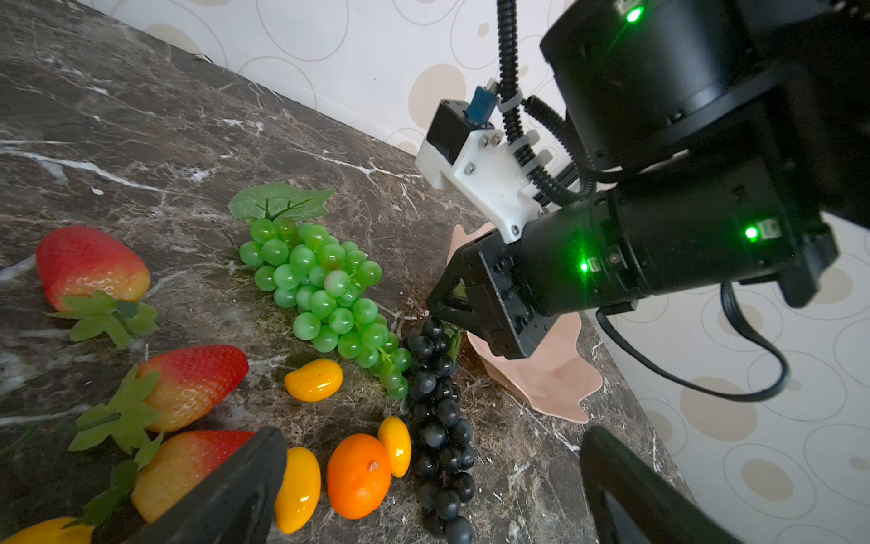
**To grab the tangerine at (358, 469), should the operator jog the gripper to the right or left, as seen in the camera image?**
left

**Suppose the strawberry at (195, 452) is dragged straight away from the tangerine at (358, 469). Which way does it move in the camera's view, left or right?**
left

**Would the strawberry at (195, 452) survive a crop that discards the right half of the image?**
yes

